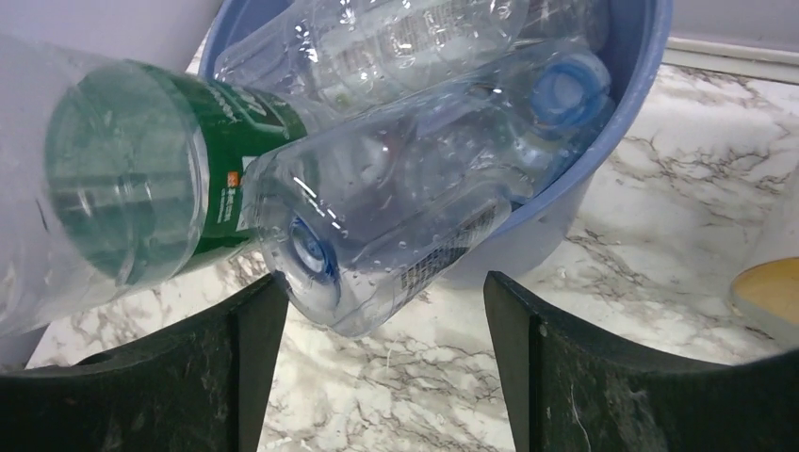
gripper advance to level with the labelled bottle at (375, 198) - 1.4 centimetres
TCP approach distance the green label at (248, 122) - 3.0 centimetres
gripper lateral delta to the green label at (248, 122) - 4.3 centimetres to the left
